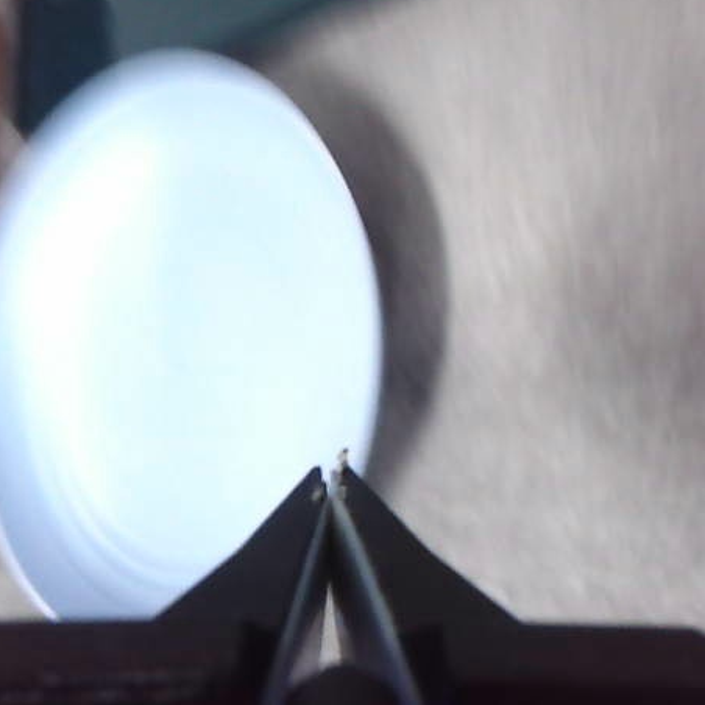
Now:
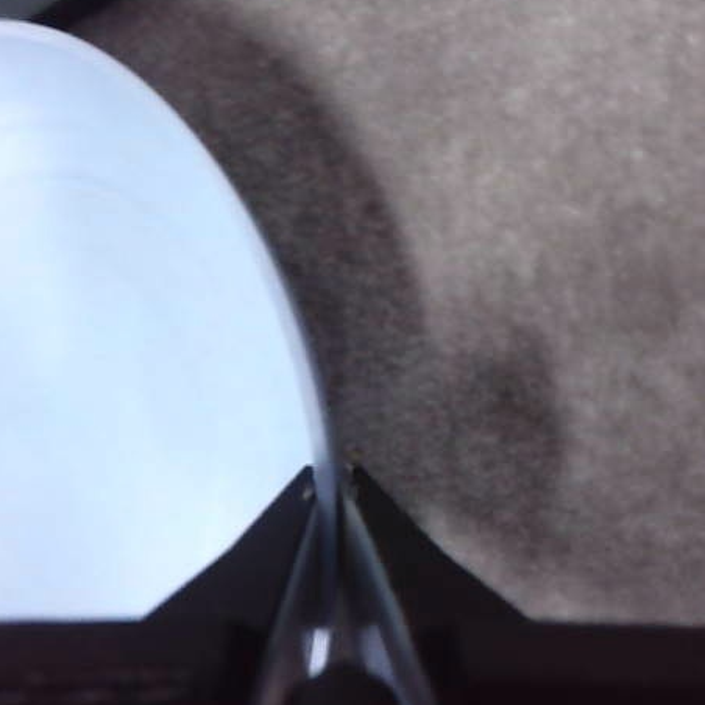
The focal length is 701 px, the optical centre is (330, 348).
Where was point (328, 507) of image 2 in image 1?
on the gripper
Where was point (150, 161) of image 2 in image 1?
[275, 159]
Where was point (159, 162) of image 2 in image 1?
[281, 160]
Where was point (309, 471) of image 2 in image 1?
on the gripper
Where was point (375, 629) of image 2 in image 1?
on the gripper
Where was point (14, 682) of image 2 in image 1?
on the gripper
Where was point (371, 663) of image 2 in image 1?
on the gripper
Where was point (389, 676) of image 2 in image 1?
on the gripper
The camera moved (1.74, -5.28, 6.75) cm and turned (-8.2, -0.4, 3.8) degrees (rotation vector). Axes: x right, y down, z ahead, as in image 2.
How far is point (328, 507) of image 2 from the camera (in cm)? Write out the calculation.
Same point in image 1: it moves with the camera, so can't triangulate
Depth ≈ 11.6 cm
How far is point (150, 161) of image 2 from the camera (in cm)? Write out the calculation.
Same point in image 1: (275, 159)
Lens distortion: small
Without the rotation = (275, 159) rotated by (8.2, 0.4, -3.8) degrees = (261, 51)
Shift in x = 261 - 150 = 111 px
Pixels from centre = 261 - 330 = -69 px
Depth = (focal length × move right - pixels from centre × move ahead) / shift = (701 × 1.74 - (-69) × 6.75) / 111 = (1219.74 - (-465.75)) / 111 = 1685.49 / 111 = 15.2 cm
